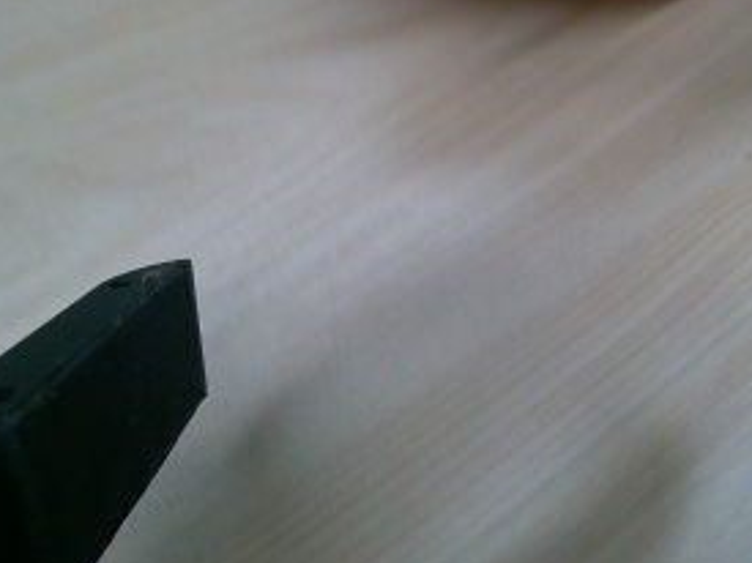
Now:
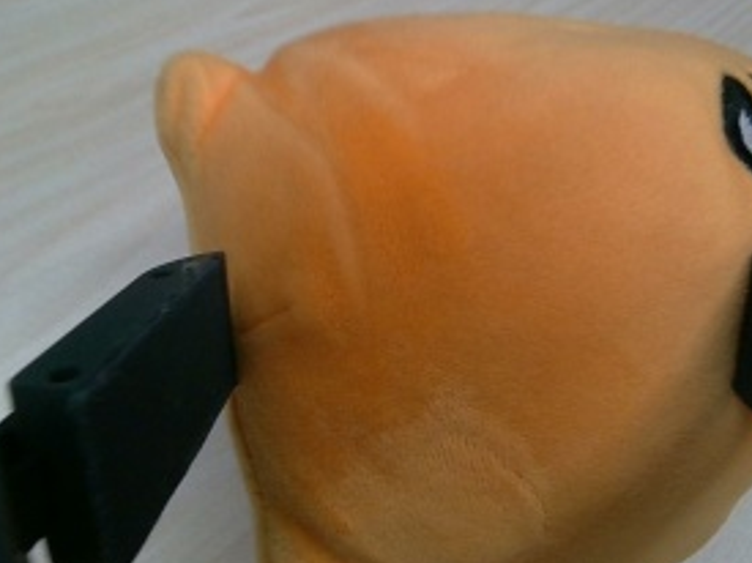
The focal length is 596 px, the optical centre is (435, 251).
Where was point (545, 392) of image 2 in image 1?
out of view
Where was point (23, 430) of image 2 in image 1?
on the gripper
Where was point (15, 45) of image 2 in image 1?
out of view
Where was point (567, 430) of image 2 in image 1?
out of view
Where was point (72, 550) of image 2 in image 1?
on the gripper
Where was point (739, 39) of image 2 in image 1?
out of view
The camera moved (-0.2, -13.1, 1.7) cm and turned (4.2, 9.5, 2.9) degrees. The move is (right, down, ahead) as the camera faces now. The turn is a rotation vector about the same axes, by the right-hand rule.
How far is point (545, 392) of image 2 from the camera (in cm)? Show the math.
Same point in image 1: out of view, so can't triangulate
Estimated depth ≈ 9.2 cm
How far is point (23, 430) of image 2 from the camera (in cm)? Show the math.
Same point in image 1: it moves with the camera, so can't triangulate
Estimated depth ≈ 5.9 cm
